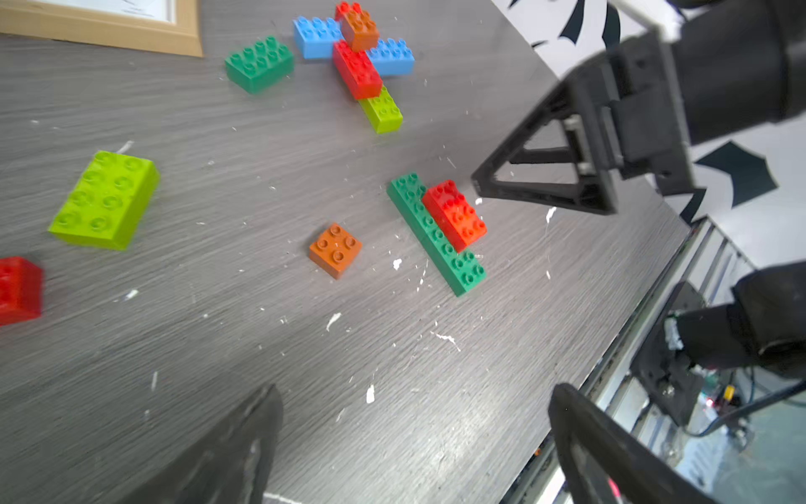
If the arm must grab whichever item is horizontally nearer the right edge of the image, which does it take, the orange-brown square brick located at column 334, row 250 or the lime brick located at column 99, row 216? The orange-brown square brick
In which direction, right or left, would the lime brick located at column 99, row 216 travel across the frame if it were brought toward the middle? Right
